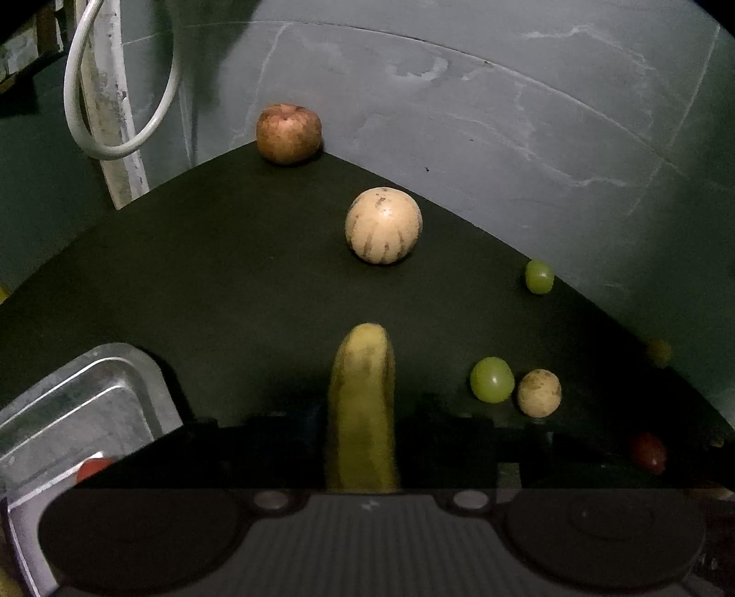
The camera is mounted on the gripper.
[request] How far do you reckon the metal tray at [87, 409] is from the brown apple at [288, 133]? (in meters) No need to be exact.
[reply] 0.26 meters
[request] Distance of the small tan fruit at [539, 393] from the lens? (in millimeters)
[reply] 165 millimeters
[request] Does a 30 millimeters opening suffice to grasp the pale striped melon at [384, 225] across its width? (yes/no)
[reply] No
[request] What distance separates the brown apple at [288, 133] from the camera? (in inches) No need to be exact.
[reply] 10 inches
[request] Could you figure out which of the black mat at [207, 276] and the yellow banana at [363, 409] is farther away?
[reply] The black mat
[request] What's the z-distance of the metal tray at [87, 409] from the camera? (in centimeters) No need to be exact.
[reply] 14 centimeters
